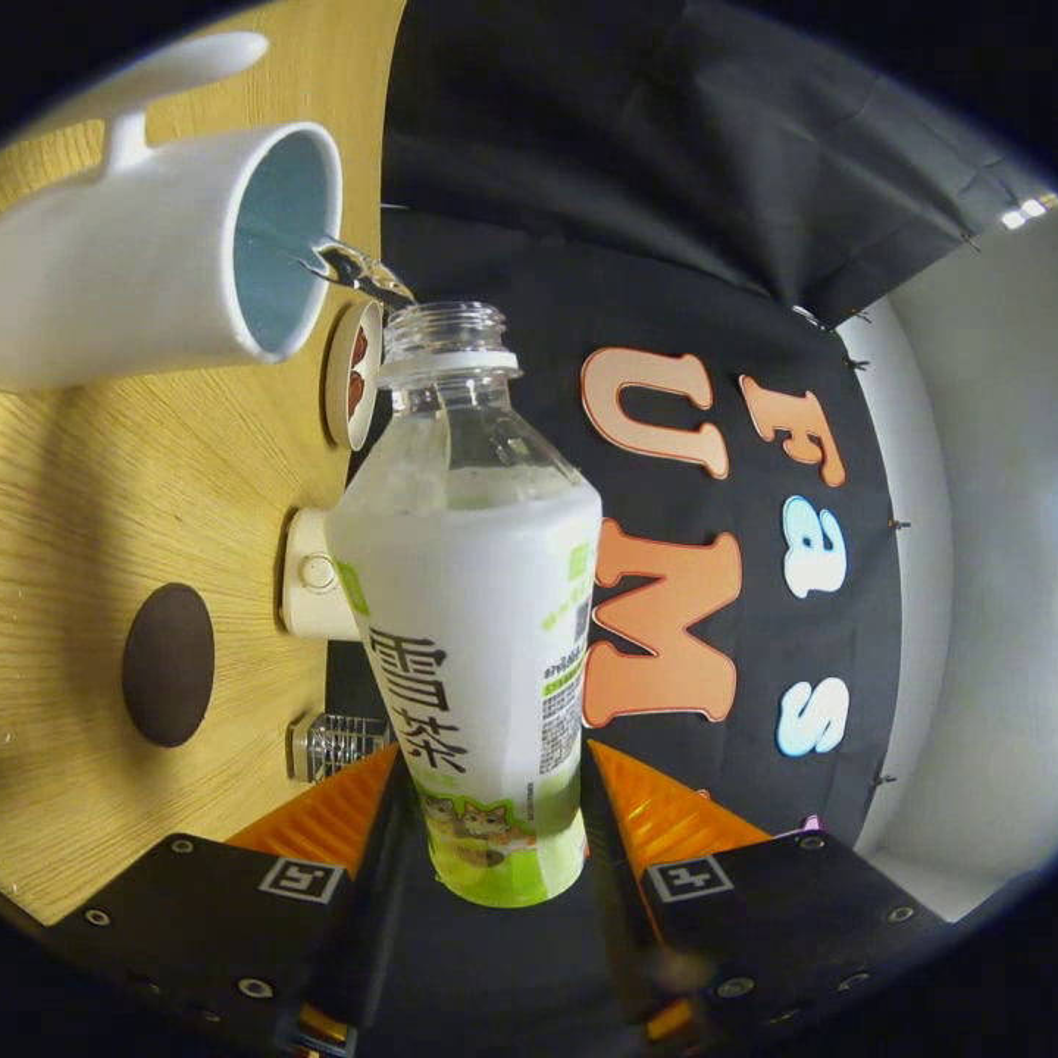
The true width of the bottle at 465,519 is 4.6 centimetres.
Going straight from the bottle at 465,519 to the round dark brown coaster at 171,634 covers 23.6 centimetres.
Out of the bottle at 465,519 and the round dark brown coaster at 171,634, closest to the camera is the bottle.
